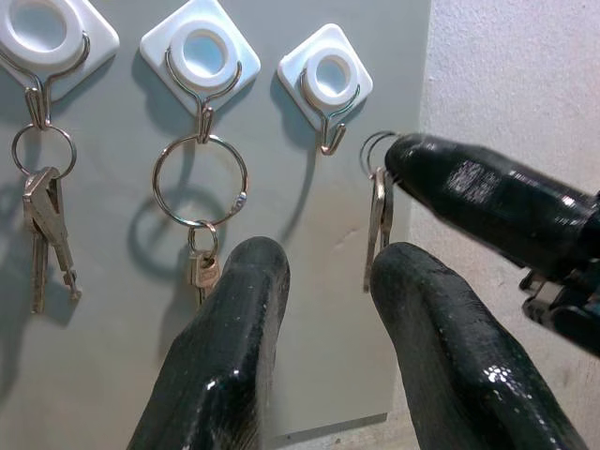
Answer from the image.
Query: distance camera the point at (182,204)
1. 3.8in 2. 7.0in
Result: 2
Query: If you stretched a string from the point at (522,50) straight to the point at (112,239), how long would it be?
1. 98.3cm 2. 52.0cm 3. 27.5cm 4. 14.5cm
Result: 3
